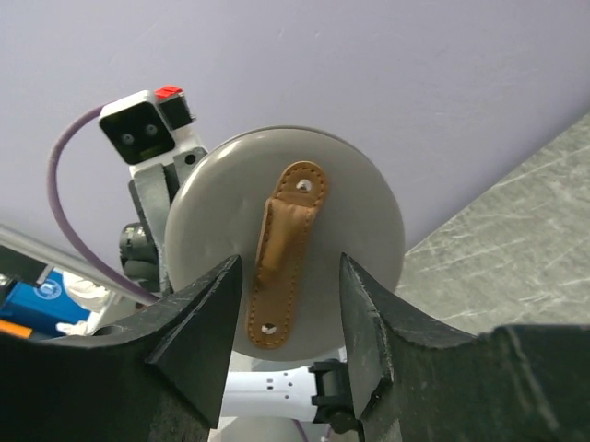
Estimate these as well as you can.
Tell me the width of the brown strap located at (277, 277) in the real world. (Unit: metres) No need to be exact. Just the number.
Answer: 0.02
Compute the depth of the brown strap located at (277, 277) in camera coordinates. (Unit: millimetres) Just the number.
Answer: 141
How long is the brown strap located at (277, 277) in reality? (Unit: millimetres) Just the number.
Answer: 79
